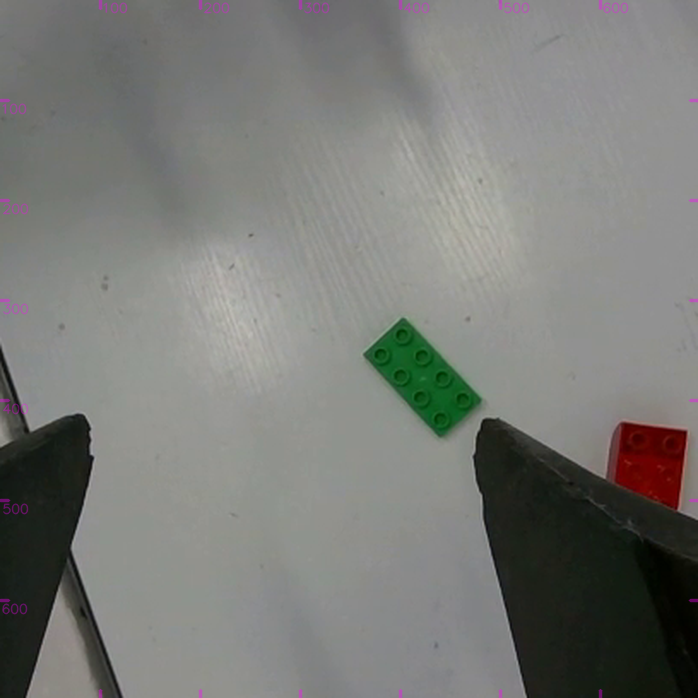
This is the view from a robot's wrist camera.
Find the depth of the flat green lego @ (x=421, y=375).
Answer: 15 inches
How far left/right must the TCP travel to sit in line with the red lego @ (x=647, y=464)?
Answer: right by 7 inches
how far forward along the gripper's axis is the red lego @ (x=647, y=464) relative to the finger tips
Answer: 4 inches
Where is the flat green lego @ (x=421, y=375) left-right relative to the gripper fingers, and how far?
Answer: right by 3 inches
